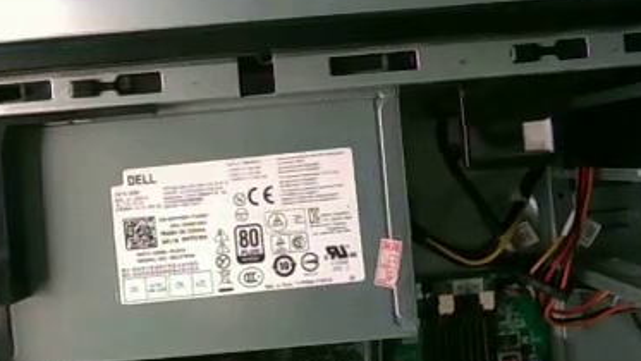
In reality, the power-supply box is 77 mm wide.
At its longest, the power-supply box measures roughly 116 mm.
